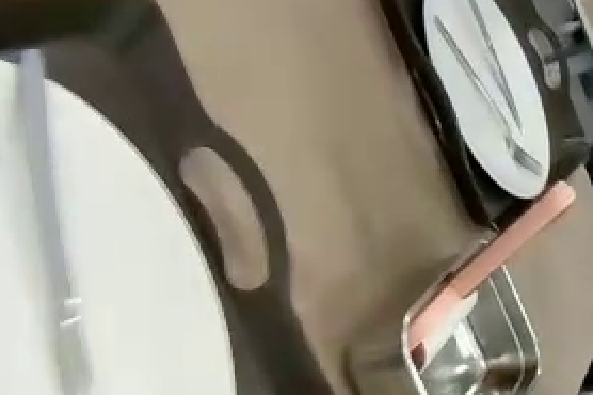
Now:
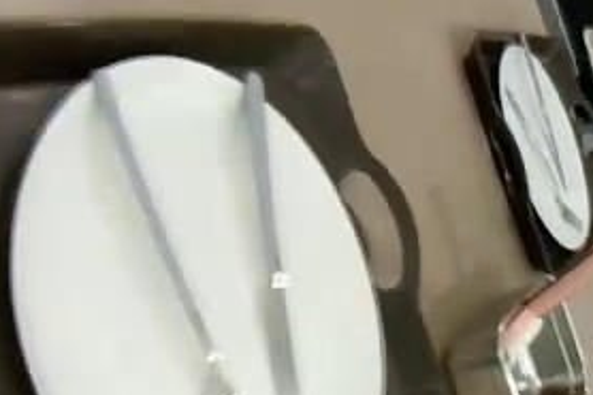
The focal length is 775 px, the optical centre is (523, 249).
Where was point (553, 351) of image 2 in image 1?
[497, 325]
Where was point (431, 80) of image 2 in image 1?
[328, 18]
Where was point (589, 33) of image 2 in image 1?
out of view
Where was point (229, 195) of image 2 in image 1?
out of view
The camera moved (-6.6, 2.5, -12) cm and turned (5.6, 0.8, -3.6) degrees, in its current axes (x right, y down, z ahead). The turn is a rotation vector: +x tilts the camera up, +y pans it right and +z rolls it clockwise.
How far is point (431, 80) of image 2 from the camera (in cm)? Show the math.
Same point in image 1: (328, 18)
Lens distortion: too large to triangulate
Depth by eye ≈ 70.9 cm
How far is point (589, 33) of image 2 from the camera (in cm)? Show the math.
Same point in image 1: out of view, so can't triangulate
Depth by eye ≈ 197.6 cm
